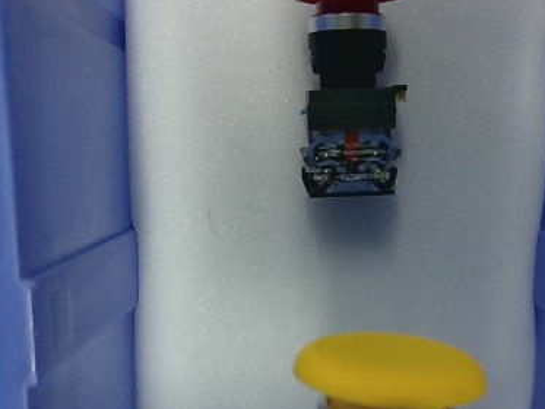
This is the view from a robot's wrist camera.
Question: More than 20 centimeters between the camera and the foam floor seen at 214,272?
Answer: yes

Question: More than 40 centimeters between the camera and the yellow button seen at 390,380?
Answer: no

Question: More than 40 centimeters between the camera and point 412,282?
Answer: no

